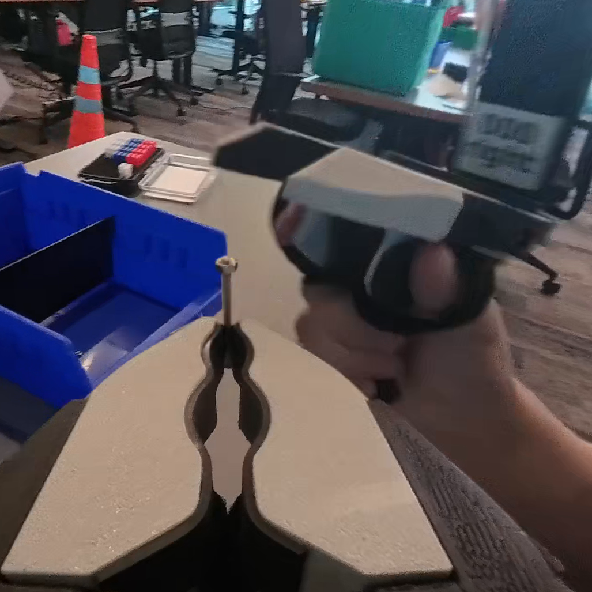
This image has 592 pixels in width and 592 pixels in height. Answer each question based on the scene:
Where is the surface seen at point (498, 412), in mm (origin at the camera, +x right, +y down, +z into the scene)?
(95, 59, 233)

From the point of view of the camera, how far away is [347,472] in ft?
0.25

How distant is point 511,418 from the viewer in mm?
240

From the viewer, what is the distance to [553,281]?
2295 millimetres

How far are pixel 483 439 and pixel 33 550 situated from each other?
225mm

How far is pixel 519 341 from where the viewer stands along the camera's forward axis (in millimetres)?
1942

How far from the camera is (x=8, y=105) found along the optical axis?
3.50 m

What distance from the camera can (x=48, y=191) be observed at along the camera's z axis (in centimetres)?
52.4

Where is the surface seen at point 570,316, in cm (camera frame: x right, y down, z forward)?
(114.3, 12.1, 218.3)

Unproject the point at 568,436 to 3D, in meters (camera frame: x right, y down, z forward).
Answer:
(0.147, 0.082, 0.273)

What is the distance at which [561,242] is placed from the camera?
286.6 centimetres

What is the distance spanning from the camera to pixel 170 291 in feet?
1.67

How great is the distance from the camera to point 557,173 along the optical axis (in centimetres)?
22.8
